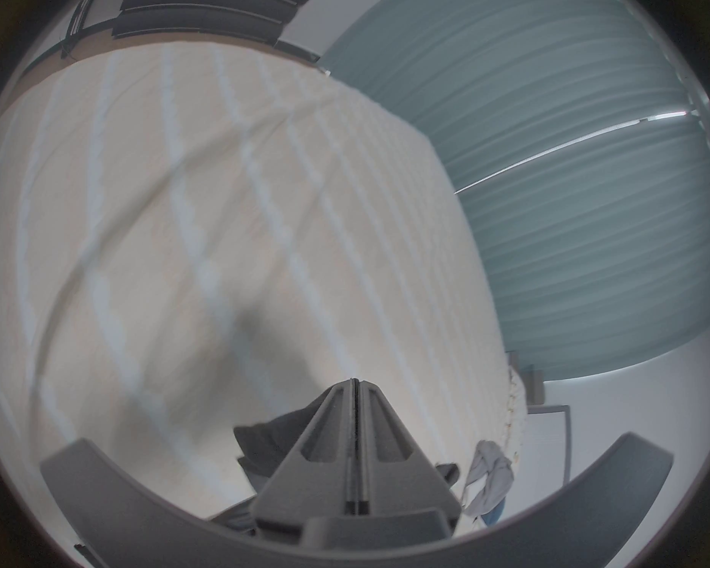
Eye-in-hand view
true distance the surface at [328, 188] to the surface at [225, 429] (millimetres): 261
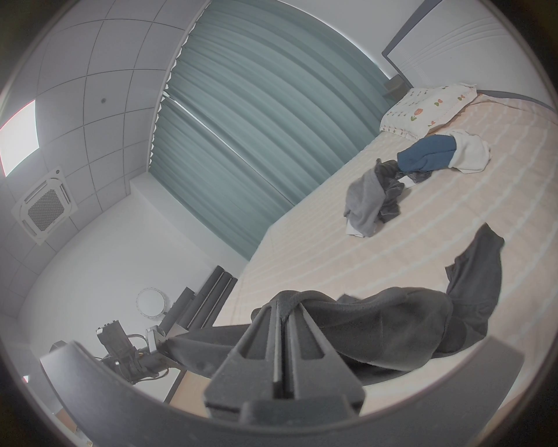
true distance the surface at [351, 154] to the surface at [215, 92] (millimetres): 1675
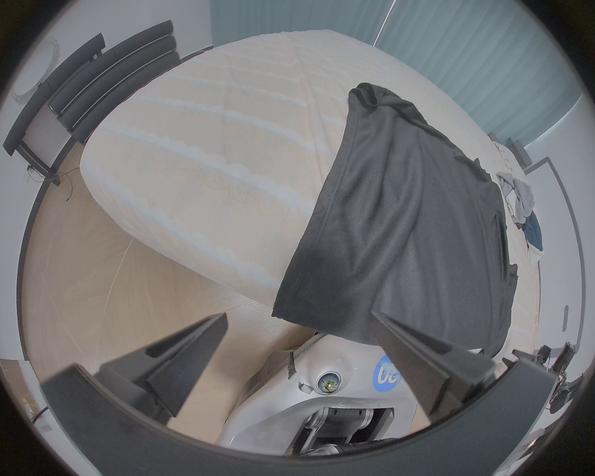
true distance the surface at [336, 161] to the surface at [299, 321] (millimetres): 169
